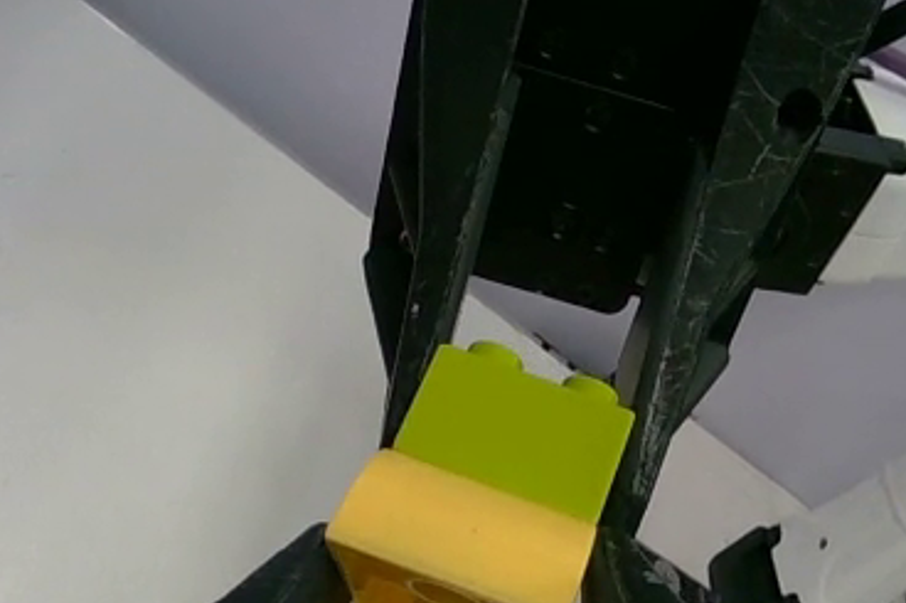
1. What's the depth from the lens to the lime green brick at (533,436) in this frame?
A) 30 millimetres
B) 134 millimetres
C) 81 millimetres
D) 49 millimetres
B
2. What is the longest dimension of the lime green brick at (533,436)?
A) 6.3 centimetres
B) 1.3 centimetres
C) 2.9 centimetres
C
